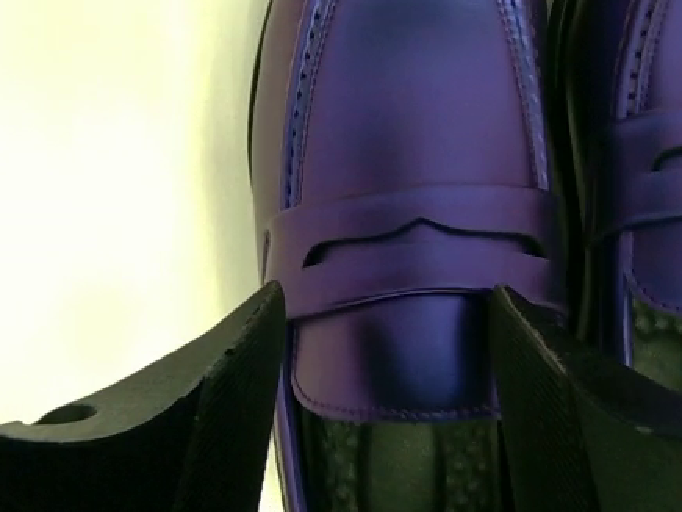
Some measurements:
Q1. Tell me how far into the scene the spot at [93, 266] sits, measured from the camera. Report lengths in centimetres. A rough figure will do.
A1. about 24 cm

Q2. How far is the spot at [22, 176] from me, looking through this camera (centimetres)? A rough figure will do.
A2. about 23 cm

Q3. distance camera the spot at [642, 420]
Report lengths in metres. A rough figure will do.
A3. about 0.07 m

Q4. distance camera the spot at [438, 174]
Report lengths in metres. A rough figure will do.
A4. about 0.16 m

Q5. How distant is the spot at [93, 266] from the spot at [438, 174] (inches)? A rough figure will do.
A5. about 6 in

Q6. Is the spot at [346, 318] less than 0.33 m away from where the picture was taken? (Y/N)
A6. Y

